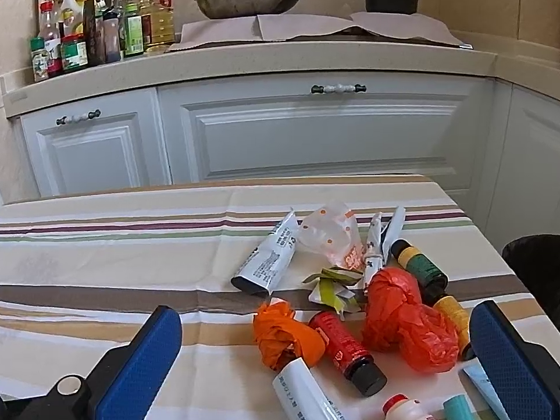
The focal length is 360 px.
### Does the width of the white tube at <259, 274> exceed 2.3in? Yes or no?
No.

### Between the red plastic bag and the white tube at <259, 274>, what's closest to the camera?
The red plastic bag.

